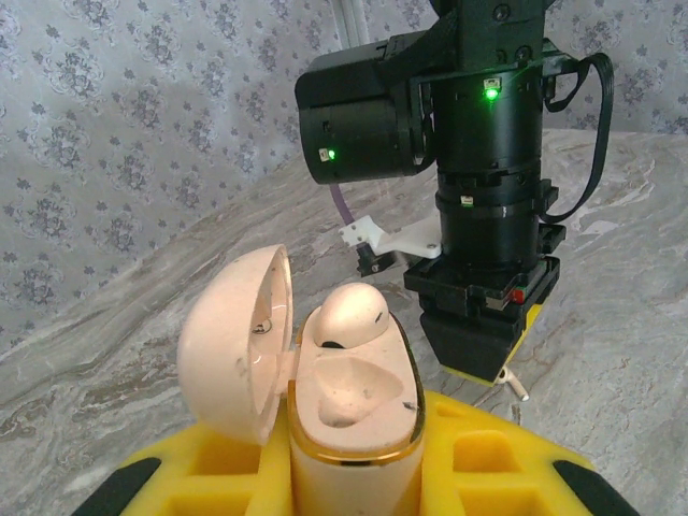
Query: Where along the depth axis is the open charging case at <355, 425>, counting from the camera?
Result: 0.062 m
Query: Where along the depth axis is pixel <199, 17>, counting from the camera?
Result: 0.593 m
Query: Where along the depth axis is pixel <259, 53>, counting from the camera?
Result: 0.681 m
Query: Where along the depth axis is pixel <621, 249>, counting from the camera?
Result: 0.387 m
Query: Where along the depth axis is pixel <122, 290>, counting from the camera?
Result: 0.526 m
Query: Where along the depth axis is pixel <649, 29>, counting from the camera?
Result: 0.545 m
